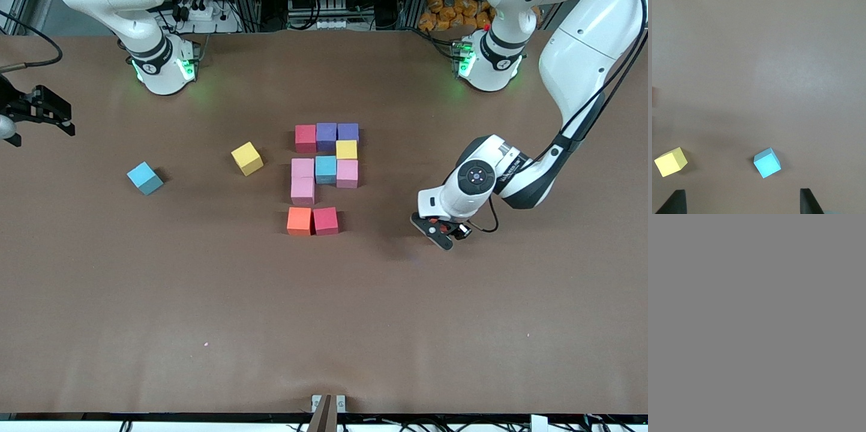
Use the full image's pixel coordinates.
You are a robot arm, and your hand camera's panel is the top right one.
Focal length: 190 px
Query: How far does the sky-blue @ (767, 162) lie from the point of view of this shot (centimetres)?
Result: 57.5 cm
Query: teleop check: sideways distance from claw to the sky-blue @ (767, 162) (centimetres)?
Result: right: 4.7 cm
